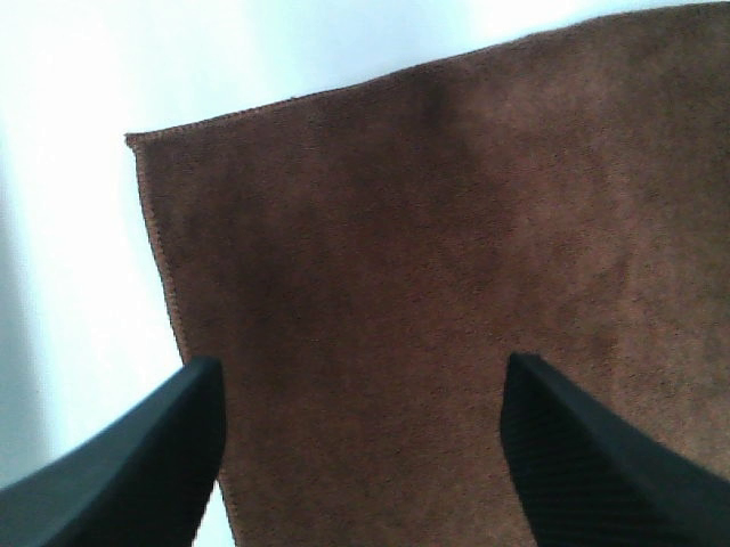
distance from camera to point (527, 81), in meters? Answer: approx. 0.252 meters
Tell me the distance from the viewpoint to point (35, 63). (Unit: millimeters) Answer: approx. 238 millimeters
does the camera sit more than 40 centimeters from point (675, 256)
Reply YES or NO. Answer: NO
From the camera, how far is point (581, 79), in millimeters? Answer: approx. 254 millimeters
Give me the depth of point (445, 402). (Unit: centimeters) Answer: approx. 24.5 centimeters
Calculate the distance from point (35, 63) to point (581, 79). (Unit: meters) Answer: approx. 0.235 meters
